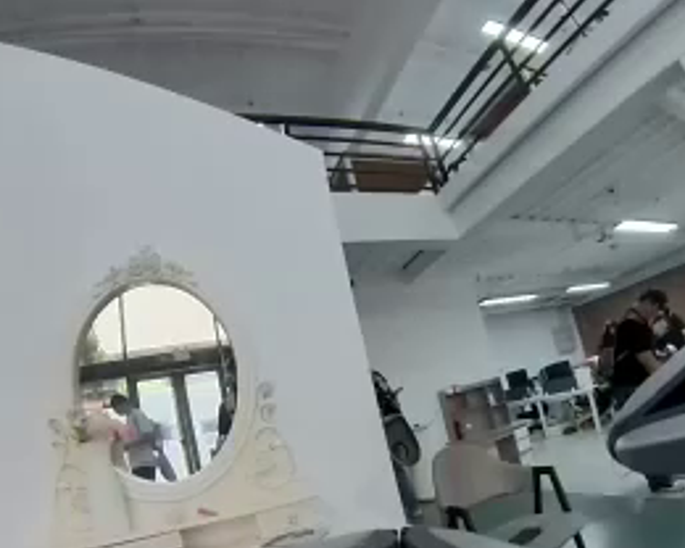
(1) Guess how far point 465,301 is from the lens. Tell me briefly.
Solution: Maybe 4.95 metres.
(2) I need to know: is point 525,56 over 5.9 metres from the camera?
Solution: no
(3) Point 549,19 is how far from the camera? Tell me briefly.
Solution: Estimated at 2.81 metres.
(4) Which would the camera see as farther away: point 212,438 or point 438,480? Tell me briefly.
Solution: Point 438,480 is further away.
